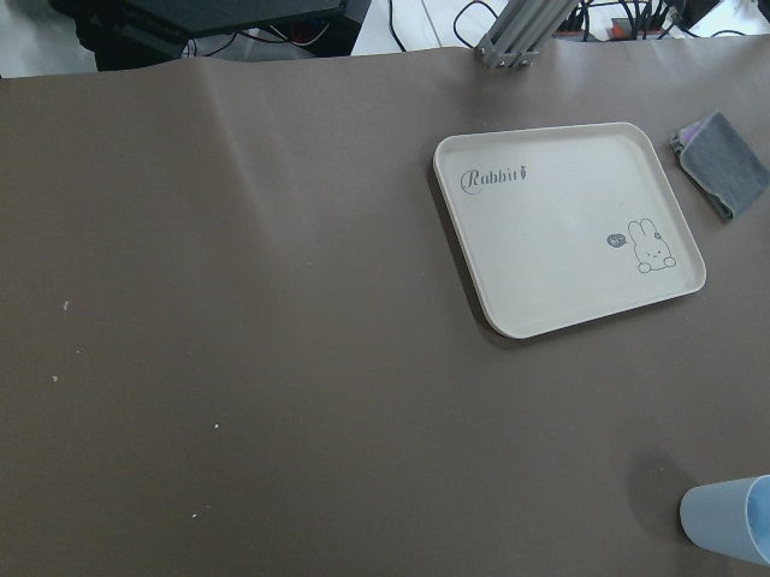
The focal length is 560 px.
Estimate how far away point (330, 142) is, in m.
0.54
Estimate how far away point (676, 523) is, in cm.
54.1
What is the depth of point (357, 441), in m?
0.46
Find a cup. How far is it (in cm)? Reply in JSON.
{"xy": [726, 516], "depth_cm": 48.9}
